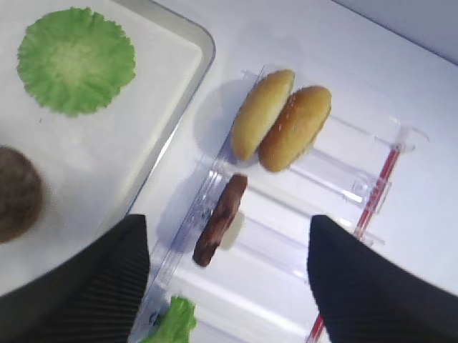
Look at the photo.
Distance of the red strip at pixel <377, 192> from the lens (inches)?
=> 15.1 in.
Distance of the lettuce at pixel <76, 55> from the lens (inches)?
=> 14.4 in.
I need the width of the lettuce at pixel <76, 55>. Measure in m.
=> 0.114 m.
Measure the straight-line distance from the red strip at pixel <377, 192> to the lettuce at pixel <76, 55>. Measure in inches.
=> 13.8 in.
